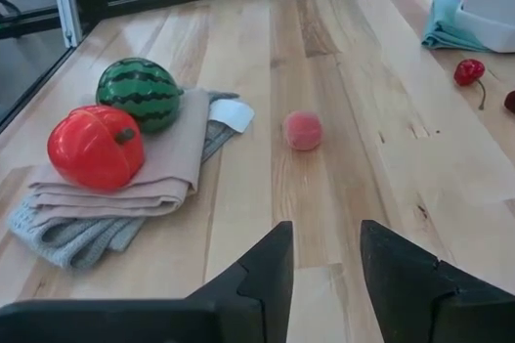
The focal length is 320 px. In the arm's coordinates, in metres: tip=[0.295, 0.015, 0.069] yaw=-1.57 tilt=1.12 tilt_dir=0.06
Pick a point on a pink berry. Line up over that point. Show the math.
Pink berry: at (303, 129)
Going straight down, the gripper lands at: (337, 321)
Gap right in the image ~ -0.014 m
Gap up in the image ~ 0.138 m
Image right, in the arm's axes = (cos(yaw), sin(yaw)) = (cos(-1.57), sin(-1.57)) = (0.001, -1.000)
Image up, in the arm's axes = (-sin(yaw), cos(yaw)) = (1.000, 0.001)
Move = gap right * image right + gap up * image up = -0.014 * (0.001, -1.000) + 0.138 * (1.000, 0.001) = (0.138, 0.014) m
Target = tip + move = (0.295, 0.015) + (0.138, 0.014) = (0.433, 0.029) m
Length of the move = sqrt(0.138**2 + 0.014**2) = 0.139 m
Lined up before moving (within 0.02 m)? 0.139 >= 0.02, so no
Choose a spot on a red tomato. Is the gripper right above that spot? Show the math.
Red tomato: at (95, 147)
Going straight down, the gripper lands at: (337, 321)
Gap right in the image ~ -0.145 m
Gap up in the image ~ 0.092 m
Image right, in the arm's axes = (cos(yaw), sin(yaw)) = (cos(-1.57), sin(-1.57)) = (0.001, -1.000)
Image up, in the arm's axes = (-sin(yaw), cos(yaw)) = (1.000, 0.001)
Move = gap right * image right + gap up * image up = -0.145 * (0.001, -1.000) + 0.092 * (1.000, 0.001) = (0.092, 0.145) m
Target = tip + move = (0.295, 0.015) + (0.092, 0.145) = (0.387, 0.160) m
Length of the move = sqrt(0.092**2 + 0.145**2) = 0.172 m
Lined up (within 0.02 m)? 0.172 >= 0.02, so no
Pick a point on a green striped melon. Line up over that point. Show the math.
Green striped melon: at (140, 92)
Going straight down, the gripper lands at: (337, 321)
Gap right in the image ~ -0.132 m
Gap up in the image ~ 0.147 m
Image right, in the arm's axes = (cos(yaw), sin(yaw)) = (cos(-1.57), sin(-1.57)) = (0.001, -1.000)
Image up, in the arm's axes = (-sin(yaw), cos(yaw)) = (1.000, 0.001)
Move = gap right * image right + gap up * image up = -0.132 * (0.001, -1.000) + 0.147 * (1.000, 0.001) = (0.147, 0.132) m
Target = tip + move = (0.295, 0.015) + (0.147, 0.132) = (0.442, 0.147) m
Length of the move = sqrt(0.147**2 + 0.132**2) = 0.198 m
Lined up before moving (within 0.02 m)? 0.198 >= 0.02, so no
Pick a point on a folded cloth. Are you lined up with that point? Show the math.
Folded cloth: at (81, 224)
Going straight down, the gripper lands at: (337, 321)
Gap right in the image ~ -0.173 m
Gap up in the image ~ 0.067 m
Image right, in the arm's axes = (cos(yaw), sin(yaw)) = (cos(-1.57), sin(-1.57)) = (0.001, -1.000)
Image up, in the arm's axes = (-sin(yaw), cos(yaw)) = (1.000, 0.001)
Move = gap right * image right + gap up * image up = -0.173 * (0.001, -1.000) + 0.067 * (1.000, 0.001) = (0.067, 0.173) m
Target = tip + move = (0.295, 0.015) + (0.067, 0.173) = (0.362, 0.188) m
Length of the move = sqrt(0.067**2 + 0.173**2) = 0.186 m
Lined up (within 0.02 m)? 0.186 >= 0.02, so no
